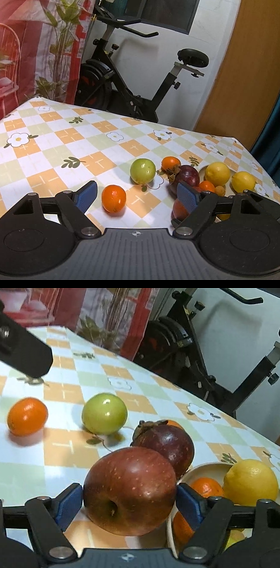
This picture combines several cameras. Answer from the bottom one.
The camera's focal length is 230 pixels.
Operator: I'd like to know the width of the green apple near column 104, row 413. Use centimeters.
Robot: 4.9
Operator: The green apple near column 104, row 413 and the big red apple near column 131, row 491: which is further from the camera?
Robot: green apple
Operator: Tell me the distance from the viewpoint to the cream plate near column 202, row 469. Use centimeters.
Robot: 22.1
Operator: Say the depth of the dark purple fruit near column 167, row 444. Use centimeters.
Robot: 18.9
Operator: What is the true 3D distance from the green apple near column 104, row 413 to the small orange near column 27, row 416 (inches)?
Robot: 3.0
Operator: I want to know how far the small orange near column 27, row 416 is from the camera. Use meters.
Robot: 0.196
